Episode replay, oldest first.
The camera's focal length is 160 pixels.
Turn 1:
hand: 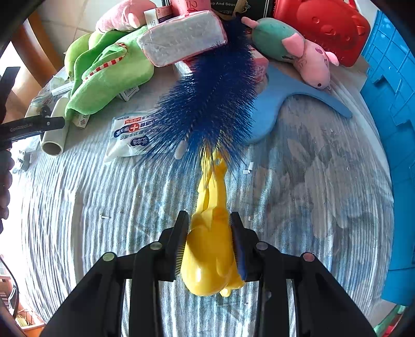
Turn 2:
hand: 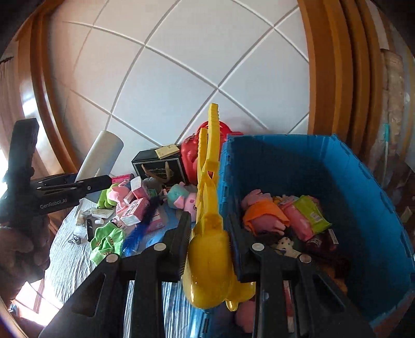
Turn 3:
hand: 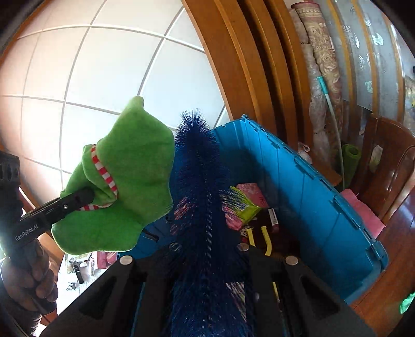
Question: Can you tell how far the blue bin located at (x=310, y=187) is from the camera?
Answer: 24.2 cm

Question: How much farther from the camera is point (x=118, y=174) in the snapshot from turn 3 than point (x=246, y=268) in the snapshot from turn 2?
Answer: 7.0 cm

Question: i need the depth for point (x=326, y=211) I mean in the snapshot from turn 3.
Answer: 20.3 cm

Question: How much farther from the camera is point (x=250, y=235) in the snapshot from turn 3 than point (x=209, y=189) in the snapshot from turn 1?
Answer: 25.0 cm

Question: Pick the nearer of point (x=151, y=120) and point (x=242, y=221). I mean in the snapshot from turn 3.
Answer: point (x=151, y=120)

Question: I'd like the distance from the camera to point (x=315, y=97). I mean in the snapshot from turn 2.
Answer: 51.2 cm

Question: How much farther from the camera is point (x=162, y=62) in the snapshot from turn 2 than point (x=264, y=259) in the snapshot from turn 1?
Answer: 51.7 cm

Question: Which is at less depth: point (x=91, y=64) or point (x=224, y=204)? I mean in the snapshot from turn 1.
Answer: point (x=224, y=204)

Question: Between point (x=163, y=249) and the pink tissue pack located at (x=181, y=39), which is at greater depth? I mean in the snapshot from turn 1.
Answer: the pink tissue pack located at (x=181, y=39)

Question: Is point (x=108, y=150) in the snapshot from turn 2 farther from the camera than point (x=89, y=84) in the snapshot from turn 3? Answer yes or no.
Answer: no

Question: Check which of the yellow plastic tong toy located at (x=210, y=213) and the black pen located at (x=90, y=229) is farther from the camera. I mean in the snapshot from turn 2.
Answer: the black pen

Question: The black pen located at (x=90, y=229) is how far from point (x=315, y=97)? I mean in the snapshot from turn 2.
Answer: 123.7 cm

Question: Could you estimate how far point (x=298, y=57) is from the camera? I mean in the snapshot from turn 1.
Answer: 19.5 cm

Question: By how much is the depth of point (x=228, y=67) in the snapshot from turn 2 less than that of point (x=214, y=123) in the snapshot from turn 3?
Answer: 23.0 cm

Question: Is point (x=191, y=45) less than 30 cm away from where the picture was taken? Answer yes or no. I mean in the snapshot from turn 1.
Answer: yes

